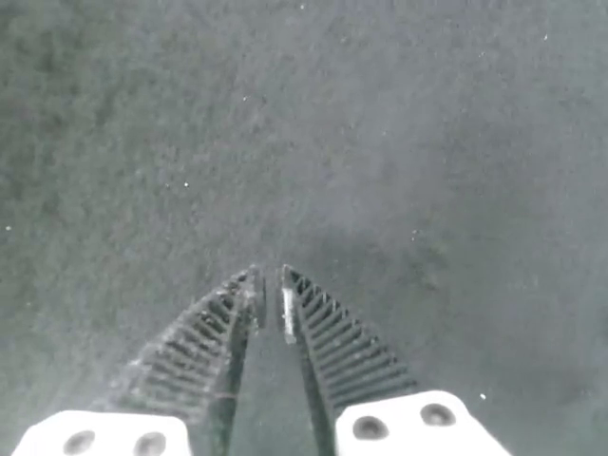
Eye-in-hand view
**Question:** If you measured from the camera, how much farther would the spot at (x=531, y=205) be than the spot at (x=199, y=414)? Measure in centimetres.
**Answer:** Around 11.7 cm.

**Question:** If you measured from the camera, how much farther would the spot at (x=425, y=259) be than the spot at (x=77, y=85)? Measure in centimetres.
**Answer:** Around 3.2 cm.

**Question:** If you measured from the camera, how much farther would the spot at (x=60, y=326) be than the spot at (x=332, y=334)? Measure in centimetres.
**Answer:** Around 5.2 cm.

**Question:** What distance is the spot at (x=363, y=374) from the camera at? Measure in centimetres.
**Answer:** Around 8.8 cm.

**Question:** dist the spot at (x=199, y=414) to the spot at (x=332, y=334)? Measure in centimetres.
**Answer:** Around 3.4 cm.

**Question:** Estimate the true distance between the spot at (x=363, y=374) and the spot at (x=531, y=205). Measure in centimetres.
**Answer:** Around 14.6 cm.

